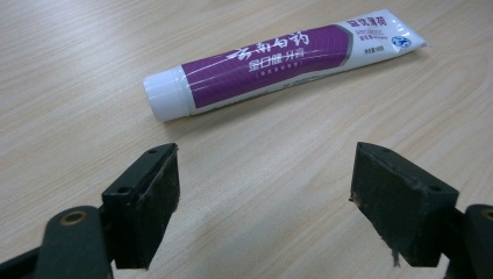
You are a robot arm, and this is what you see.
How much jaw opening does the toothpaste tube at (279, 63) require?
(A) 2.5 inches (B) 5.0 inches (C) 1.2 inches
C
